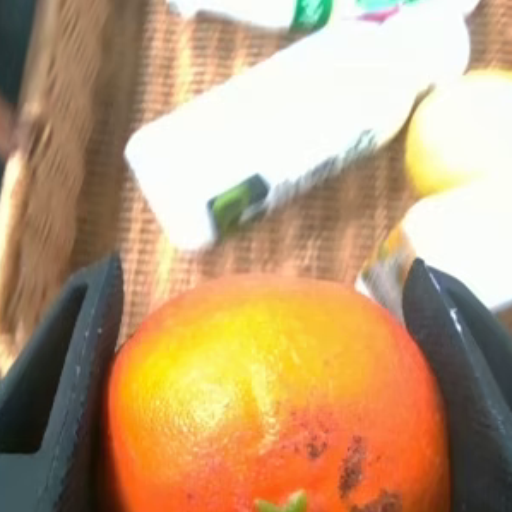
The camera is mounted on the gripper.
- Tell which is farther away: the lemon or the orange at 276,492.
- The lemon.
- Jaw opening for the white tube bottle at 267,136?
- Approx. 5.5 centimetres.
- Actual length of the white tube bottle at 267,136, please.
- Approx. 15.6 centimetres.
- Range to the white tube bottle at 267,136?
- Approx. 22.2 centimetres.
